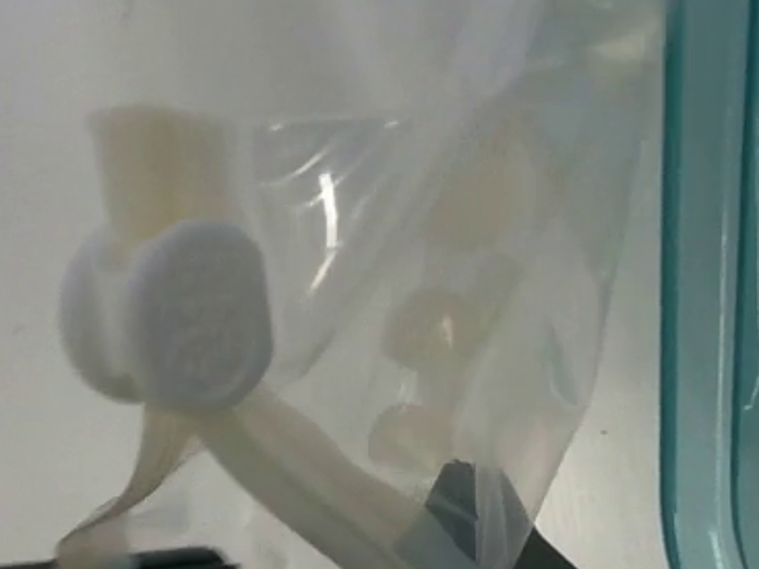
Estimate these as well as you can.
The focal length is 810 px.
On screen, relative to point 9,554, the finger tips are higher.
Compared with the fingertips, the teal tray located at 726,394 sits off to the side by 0.071 metres right.
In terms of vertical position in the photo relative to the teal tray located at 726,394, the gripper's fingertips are further down.
